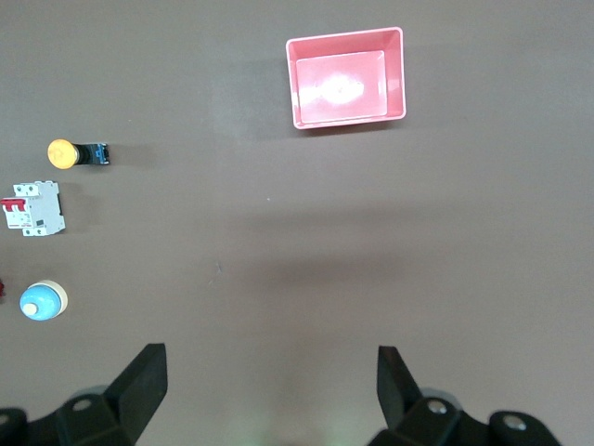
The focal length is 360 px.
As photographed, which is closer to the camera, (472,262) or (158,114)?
(158,114)

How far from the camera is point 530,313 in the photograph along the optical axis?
0.582m

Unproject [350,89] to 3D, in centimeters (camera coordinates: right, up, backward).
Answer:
(7.3, 19.4, -51.5)

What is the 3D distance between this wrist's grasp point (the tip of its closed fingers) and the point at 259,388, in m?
0.518

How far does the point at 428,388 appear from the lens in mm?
616

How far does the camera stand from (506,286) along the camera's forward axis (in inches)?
22.58

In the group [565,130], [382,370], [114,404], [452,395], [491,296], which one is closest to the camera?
[114,404]

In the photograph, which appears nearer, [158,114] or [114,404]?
[114,404]

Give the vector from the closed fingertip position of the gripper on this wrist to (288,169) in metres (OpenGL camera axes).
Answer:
(-0.006, 0.142, -0.379)

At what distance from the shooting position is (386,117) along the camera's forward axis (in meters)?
0.466

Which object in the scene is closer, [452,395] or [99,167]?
[99,167]

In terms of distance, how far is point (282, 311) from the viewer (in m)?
0.592

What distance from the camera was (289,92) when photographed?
0.519 metres

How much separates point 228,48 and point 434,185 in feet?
1.186

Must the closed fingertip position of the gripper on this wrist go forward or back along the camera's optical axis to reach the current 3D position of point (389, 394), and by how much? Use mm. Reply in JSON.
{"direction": "back", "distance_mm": 35}

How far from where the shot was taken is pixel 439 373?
609 millimetres

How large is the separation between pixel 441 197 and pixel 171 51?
0.451 meters

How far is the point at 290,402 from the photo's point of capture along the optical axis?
63.0 centimetres

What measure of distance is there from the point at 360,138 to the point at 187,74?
26.7cm

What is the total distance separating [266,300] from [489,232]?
0.368m

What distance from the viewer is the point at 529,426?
94 millimetres

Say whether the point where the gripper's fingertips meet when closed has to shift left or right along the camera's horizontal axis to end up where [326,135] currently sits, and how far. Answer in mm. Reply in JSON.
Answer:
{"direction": "right", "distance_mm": 50}

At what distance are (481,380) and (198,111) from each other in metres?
0.638

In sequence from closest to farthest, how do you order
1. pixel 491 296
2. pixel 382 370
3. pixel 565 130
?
pixel 382 370, pixel 565 130, pixel 491 296

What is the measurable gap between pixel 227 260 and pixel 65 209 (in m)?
0.269

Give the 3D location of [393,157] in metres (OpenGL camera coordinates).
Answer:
(0.141, 0.100, -0.535)

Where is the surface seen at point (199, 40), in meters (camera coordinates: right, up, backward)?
(-0.142, 0.261, -0.506)
